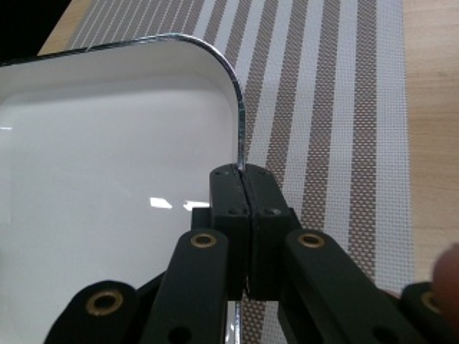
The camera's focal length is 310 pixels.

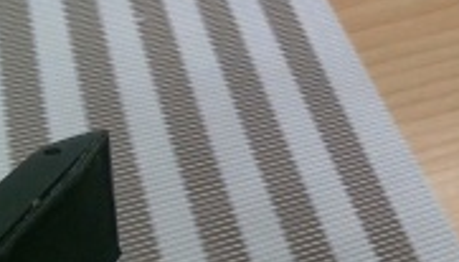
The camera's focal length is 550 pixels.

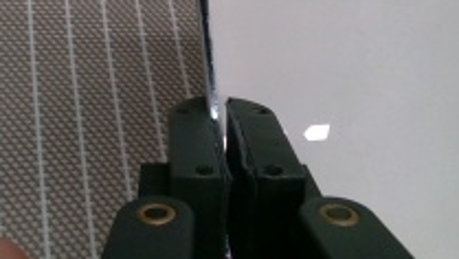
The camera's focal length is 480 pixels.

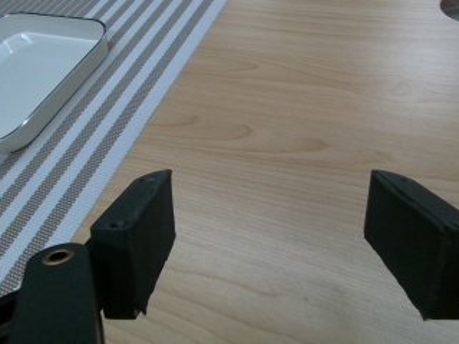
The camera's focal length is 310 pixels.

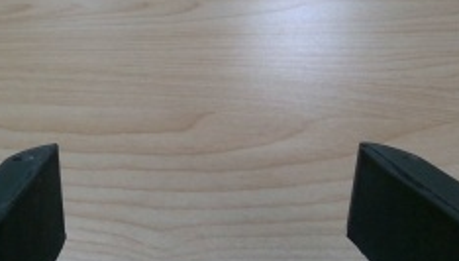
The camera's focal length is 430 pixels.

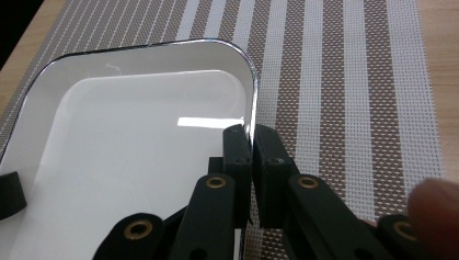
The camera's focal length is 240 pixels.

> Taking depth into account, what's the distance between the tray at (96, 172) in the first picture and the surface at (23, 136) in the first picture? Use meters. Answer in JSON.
{"answer_m": 0.053}
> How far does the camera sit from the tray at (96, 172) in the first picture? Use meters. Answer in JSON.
{"answer_m": 0.147}
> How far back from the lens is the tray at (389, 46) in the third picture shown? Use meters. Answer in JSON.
{"answer_m": 0.144}
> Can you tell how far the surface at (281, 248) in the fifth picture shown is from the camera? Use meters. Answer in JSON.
{"answer_m": 0.167}
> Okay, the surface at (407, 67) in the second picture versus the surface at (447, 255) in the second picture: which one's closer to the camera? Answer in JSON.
{"answer": "surface at (447, 255) in the second picture"}
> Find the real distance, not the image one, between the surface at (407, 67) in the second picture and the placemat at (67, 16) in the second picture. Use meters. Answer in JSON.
{"answer_m": 0.120}
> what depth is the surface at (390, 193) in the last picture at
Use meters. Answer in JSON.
{"answer_m": 0.100}
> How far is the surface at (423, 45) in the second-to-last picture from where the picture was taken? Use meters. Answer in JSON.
{"answer_m": 0.244}
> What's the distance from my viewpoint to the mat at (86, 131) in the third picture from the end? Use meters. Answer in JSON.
{"answer_m": 0.238}
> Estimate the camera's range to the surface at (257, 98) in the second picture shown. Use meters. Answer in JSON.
{"answer_m": 0.181}
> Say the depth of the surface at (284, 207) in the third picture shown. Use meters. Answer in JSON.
{"answer_m": 0.078}
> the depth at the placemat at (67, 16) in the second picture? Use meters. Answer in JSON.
{"answer_m": 0.197}
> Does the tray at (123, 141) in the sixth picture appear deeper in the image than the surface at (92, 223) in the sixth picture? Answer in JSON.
{"answer": true}
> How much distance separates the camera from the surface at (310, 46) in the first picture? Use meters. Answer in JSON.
{"answer_m": 0.211}
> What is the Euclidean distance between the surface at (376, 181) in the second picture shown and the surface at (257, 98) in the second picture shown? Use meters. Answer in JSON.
{"answer_m": 0.047}
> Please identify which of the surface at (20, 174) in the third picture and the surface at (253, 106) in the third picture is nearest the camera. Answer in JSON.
{"answer": "surface at (253, 106) in the third picture"}
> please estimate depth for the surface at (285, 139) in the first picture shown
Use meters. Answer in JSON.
{"answer_m": 0.184}
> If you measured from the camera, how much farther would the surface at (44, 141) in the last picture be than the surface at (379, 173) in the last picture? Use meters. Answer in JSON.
{"answer_m": 0.054}
